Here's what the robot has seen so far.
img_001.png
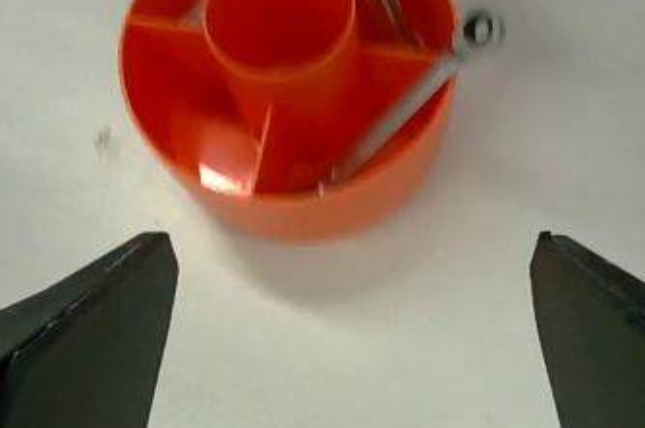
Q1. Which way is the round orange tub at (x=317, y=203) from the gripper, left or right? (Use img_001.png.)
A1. Left.

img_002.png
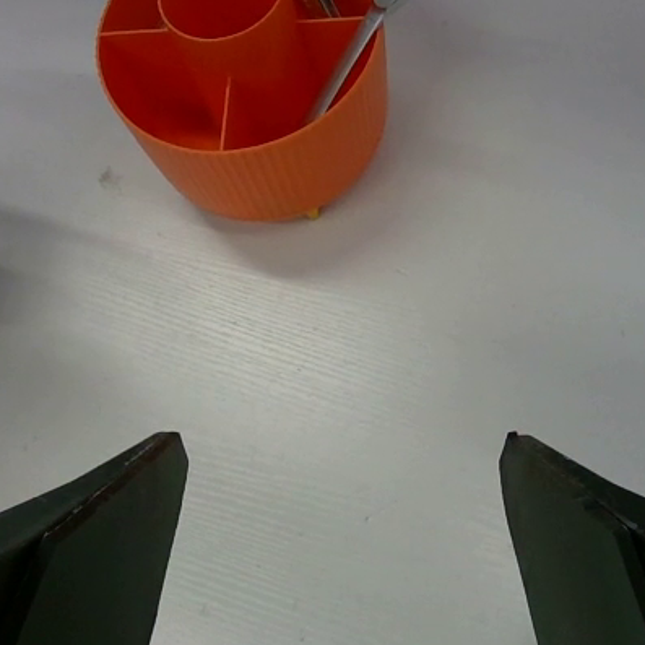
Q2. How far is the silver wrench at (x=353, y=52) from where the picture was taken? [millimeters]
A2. 315 millimetres.

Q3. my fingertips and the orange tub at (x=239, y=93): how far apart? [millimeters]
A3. 235 millimetres.

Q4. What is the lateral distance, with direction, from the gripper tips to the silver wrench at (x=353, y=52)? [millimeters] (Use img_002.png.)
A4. 5 millimetres right.

